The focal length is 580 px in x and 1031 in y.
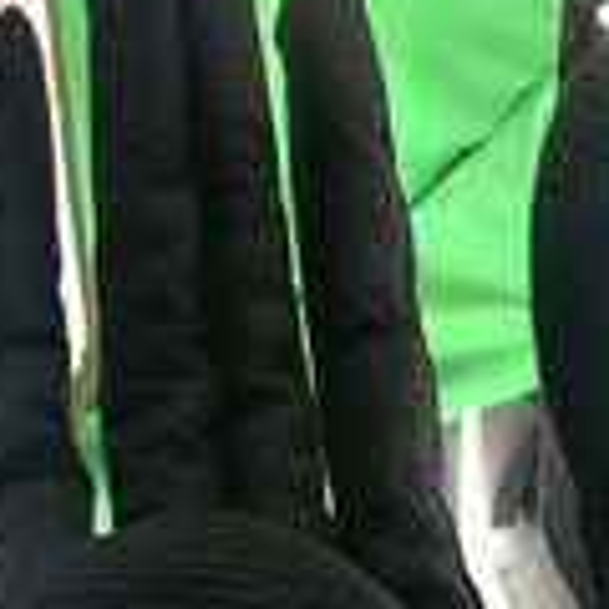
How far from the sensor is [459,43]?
3.576 ft

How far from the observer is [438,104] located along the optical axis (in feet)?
3.63

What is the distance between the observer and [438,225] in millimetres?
1154

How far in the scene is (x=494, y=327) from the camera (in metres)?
1.21

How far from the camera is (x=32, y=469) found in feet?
0.34
